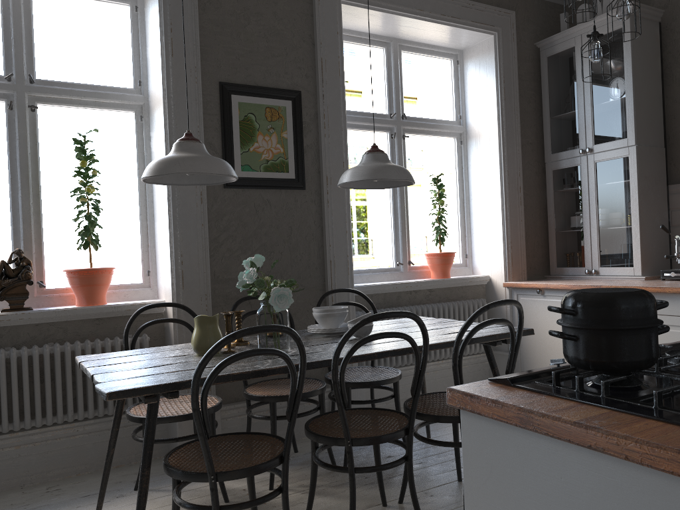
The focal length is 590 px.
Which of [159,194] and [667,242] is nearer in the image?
[159,194]

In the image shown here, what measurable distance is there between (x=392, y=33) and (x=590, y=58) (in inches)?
68.7

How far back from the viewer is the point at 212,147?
3389 mm

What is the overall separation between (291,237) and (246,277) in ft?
4.25

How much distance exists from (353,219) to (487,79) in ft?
13.4

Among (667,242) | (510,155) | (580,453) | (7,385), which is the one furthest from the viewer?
(510,155)

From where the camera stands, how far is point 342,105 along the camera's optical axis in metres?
3.81

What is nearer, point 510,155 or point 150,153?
point 150,153

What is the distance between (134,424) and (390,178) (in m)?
2.03

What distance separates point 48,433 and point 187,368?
4.74 feet

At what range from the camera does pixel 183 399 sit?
293cm

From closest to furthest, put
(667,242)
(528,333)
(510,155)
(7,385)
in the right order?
(528,333) < (7,385) < (667,242) < (510,155)

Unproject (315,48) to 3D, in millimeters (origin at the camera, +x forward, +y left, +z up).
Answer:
(3734, 315, 1313)

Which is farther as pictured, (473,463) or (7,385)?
(7,385)

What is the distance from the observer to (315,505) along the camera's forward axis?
2.65 m

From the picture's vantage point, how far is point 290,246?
363cm

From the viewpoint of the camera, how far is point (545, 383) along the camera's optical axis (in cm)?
113

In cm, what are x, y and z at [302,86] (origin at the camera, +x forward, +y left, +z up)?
(369, 40, 106)

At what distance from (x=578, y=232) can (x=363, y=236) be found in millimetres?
4366

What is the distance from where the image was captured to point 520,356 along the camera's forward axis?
444cm

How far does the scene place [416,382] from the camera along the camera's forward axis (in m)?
2.25

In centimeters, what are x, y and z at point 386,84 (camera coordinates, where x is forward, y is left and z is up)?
(451, -16, 131)

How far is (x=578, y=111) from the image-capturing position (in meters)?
4.43
